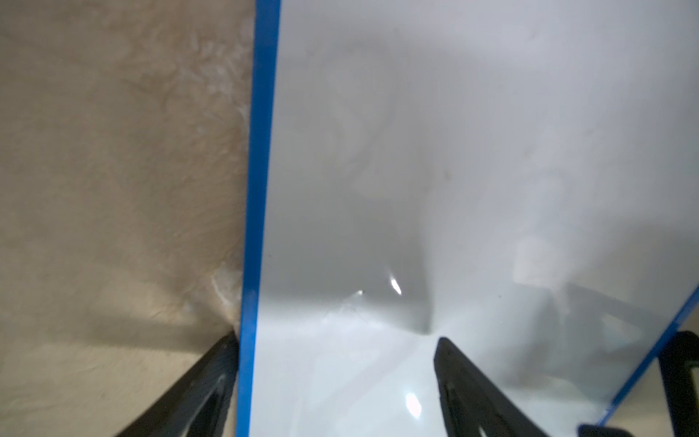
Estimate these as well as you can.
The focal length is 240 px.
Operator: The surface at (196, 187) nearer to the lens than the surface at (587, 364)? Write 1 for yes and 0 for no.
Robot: 1
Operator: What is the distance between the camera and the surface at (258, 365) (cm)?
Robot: 9.4 centimetres
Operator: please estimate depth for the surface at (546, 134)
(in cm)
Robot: 7.7 centimetres
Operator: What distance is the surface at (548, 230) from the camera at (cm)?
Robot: 9.1 centimetres
